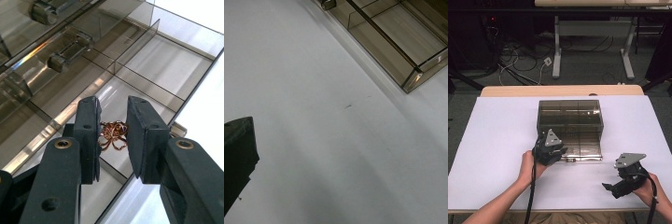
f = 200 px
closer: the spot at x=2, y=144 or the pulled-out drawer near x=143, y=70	spot at x=2, y=144
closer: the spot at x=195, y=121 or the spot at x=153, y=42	spot at x=195, y=121
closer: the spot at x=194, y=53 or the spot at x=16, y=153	spot at x=16, y=153
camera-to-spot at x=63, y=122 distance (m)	0.16
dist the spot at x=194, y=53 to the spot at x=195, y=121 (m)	0.08
